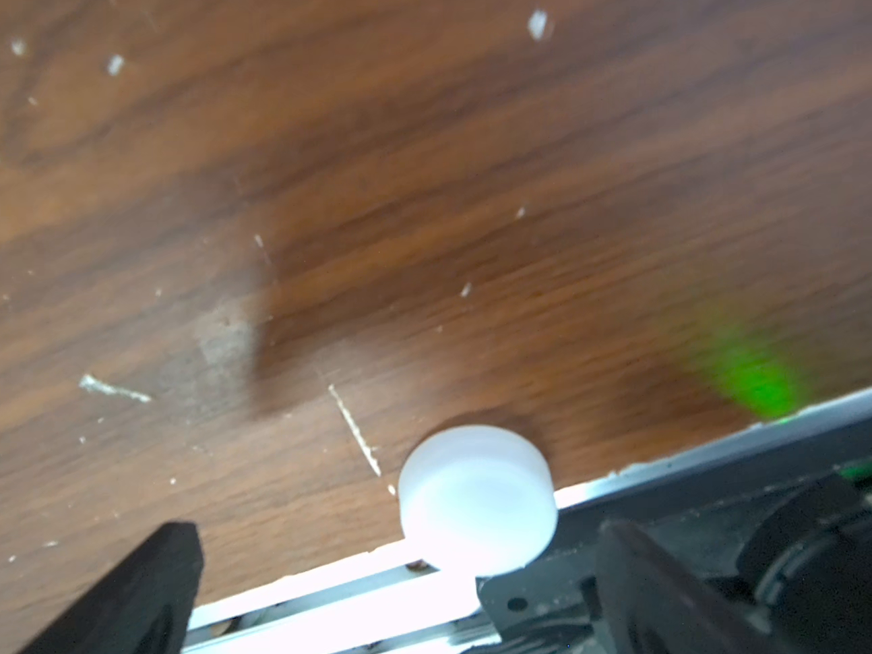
Q1. fingertips—the plain white bottle cap at (475, 487) distance in cm?
A1. 2.9 centimeters, roughly.

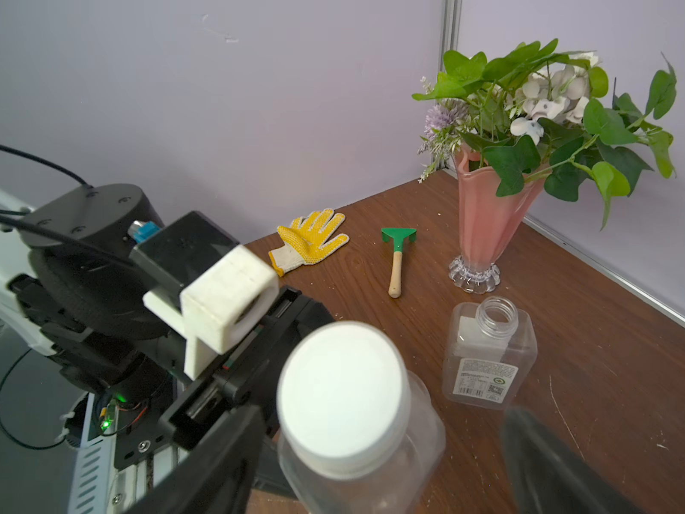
Q2. fingertips—the white cap at (344, 382) distance in cm?
A2. 2.8 centimeters, roughly.

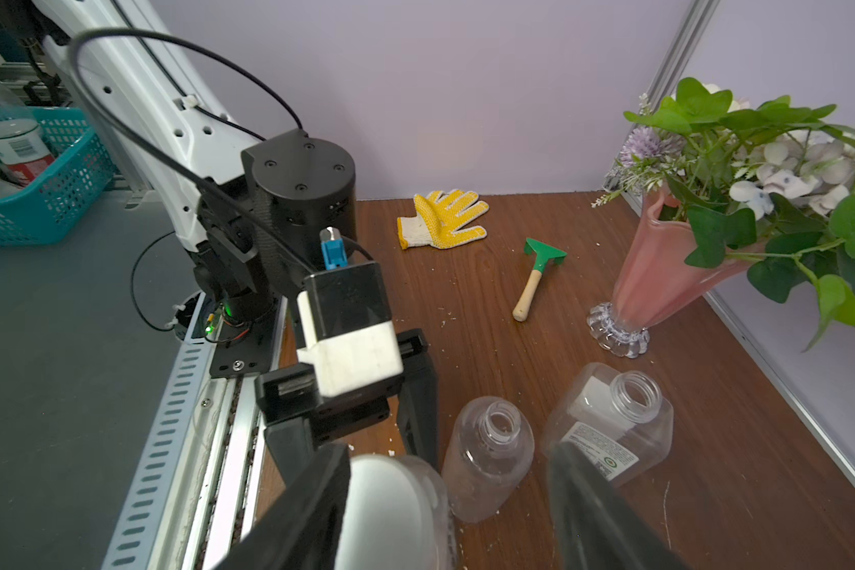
Q3. fingertips—the square labelled bottle at (613, 415) distance in cm?
A3. 28.6 centimeters, roughly.

